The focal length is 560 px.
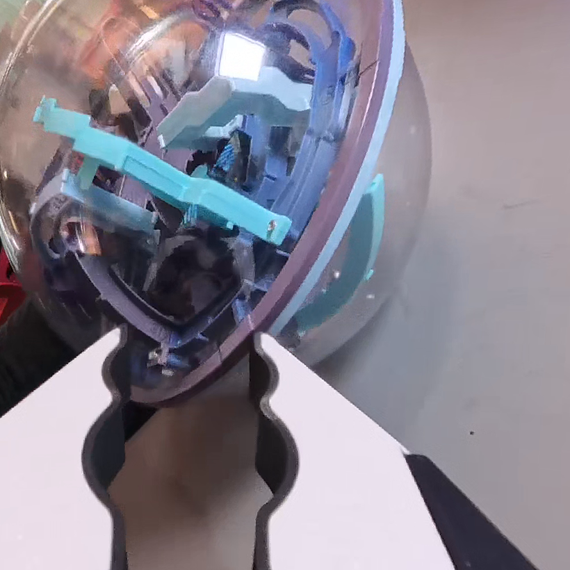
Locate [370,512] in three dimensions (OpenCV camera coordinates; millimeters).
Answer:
(12, 34, 80)

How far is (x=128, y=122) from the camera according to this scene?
15.9 centimetres

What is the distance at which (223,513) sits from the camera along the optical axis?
235mm

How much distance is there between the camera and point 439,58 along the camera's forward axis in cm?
31.3

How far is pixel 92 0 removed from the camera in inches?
6.84

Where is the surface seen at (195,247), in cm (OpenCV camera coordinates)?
(-2.6, -0.9, 15.3)

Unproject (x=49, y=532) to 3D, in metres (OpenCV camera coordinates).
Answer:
(-0.033, 0.034, 0.068)

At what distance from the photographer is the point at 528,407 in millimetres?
164

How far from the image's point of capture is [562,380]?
0.531 ft

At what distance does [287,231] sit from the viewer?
0.482ft

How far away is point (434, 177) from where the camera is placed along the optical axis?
0.852 feet

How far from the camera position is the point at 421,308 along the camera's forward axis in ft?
0.718
